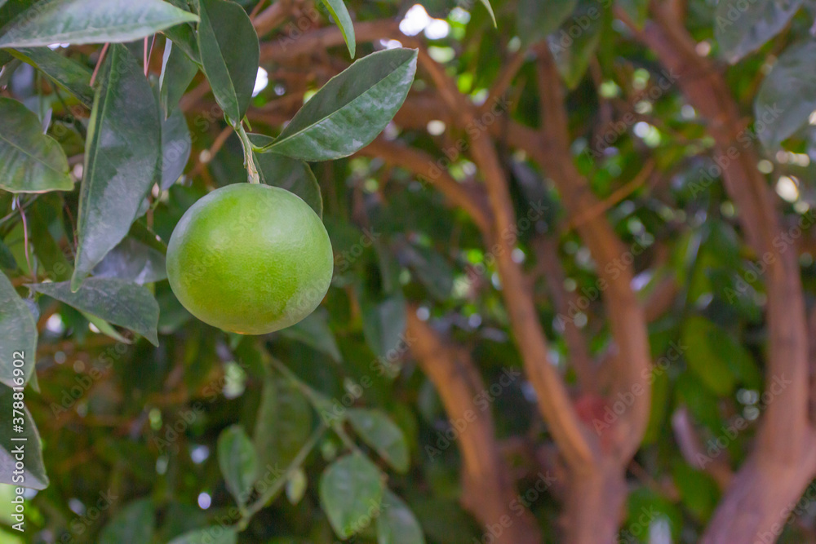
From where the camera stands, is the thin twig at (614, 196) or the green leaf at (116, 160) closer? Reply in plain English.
From the camera's viewpoint, the closer of the thin twig at (614, 196) and the green leaf at (116, 160) is the green leaf.

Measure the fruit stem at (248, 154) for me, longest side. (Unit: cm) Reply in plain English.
Taking its longest dimension, the fruit stem at (248, 154) measures about 3.1cm.

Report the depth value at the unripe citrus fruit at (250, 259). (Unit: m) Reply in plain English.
Measured from the camera, the unripe citrus fruit at (250, 259) is 0.514m away.

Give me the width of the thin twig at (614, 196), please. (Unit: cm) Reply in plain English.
The width across the thin twig at (614, 196) works out to 1.3cm.

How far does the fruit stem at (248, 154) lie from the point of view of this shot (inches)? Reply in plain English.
The fruit stem at (248, 154) lies at roughly 20.7in from the camera.

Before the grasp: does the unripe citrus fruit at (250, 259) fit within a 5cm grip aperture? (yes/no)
No.

